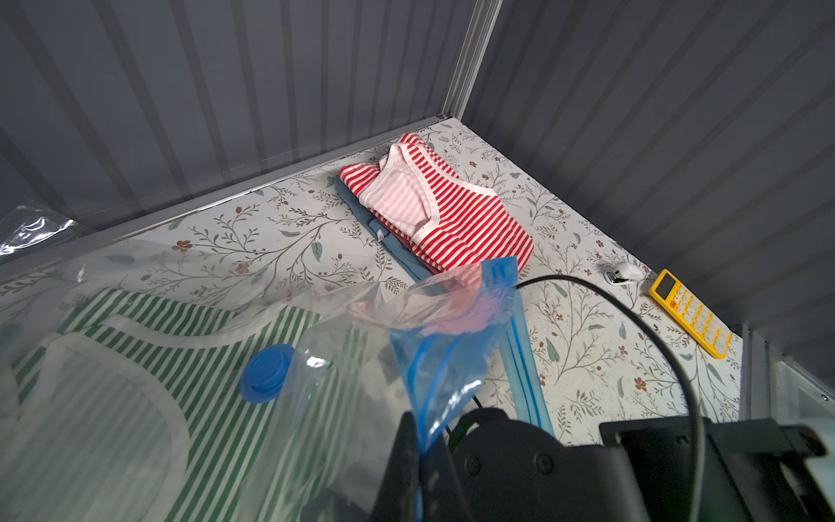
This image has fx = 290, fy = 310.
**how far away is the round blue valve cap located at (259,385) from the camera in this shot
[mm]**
From where the picture was taken, the round blue valve cap located at (259,385) is about 254 mm away.

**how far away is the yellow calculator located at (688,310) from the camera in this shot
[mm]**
From where the picture was taken, the yellow calculator located at (688,310) is about 500 mm away.

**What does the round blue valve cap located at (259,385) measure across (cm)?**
The true width of the round blue valve cap located at (259,385) is 3.5 cm.

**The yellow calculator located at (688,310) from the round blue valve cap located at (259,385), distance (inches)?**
The yellow calculator located at (688,310) and the round blue valve cap located at (259,385) sit about 25.6 in from each other.

